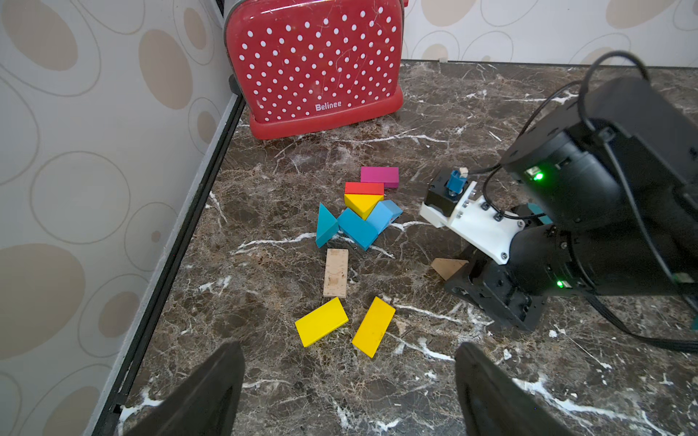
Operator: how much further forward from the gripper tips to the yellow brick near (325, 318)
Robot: 15.3 cm
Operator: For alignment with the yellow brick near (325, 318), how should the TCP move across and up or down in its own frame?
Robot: 2.5 cm to the left, 15.1 cm down
